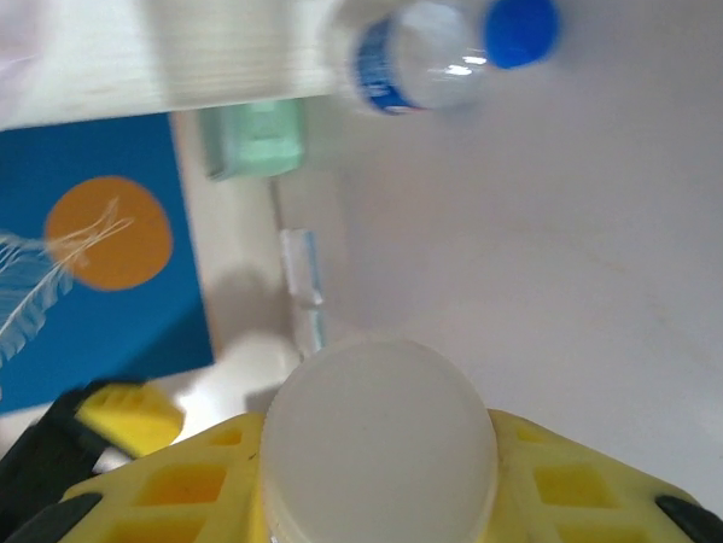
Estimate the real-world distance between pixel (164, 121) and pixel (62, 70).
=> 0.458 m
Estimate the real-world distance between pixel (162, 250) and pixel (430, 91).
=> 0.576 m
Estimate the real-world distance between pixel (28, 331) and pixel (612, 502).
=> 0.769 m
Pixel (612, 502) and pixel (164, 121): which of them is farther from the lens?
=> pixel (164, 121)
In this picture, how far from the camera is pixel (430, 91)?
=> 0.247 m
Compute the depth of pixel (28, 331) in camera coordinates.
=> 0.652 m
Of pixel (162, 250) and pixel (62, 70), which sits deeper in the scene?
=> pixel (162, 250)
